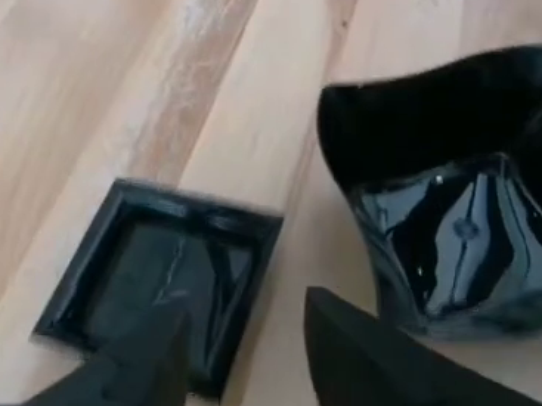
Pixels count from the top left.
Give me the depth of the surface at <53, 62>.
(a) 5.5 cm
(b) 22.9 cm
(c) 11.2 cm
Answer: (b)
What's the depth of the surface at <350, 324> in this frame?
(a) 1.9 cm
(b) 4.0 cm
(c) 8.7 cm
Answer: (c)
Depth-wise, which is further back, the wavy-edged black plate at pixel <491, 238> or the surface at <34, 129>?
(a) the surface at <34, 129>
(b) the wavy-edged black plate at pixel <491, 238>
Answer: (a)
camera to the surface at <374, 148> distance pls
(a) 4.8 cm
(b) 11.1 cm
(c) 7.3 cm
(d) 16.8 cm
Answer: (d)
